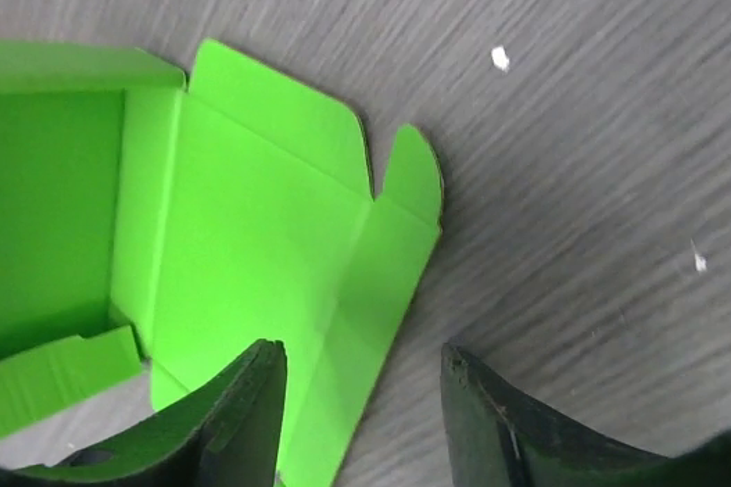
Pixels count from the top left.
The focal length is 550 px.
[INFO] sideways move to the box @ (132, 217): 89 millimeters left
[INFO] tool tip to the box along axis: 74 millimeters
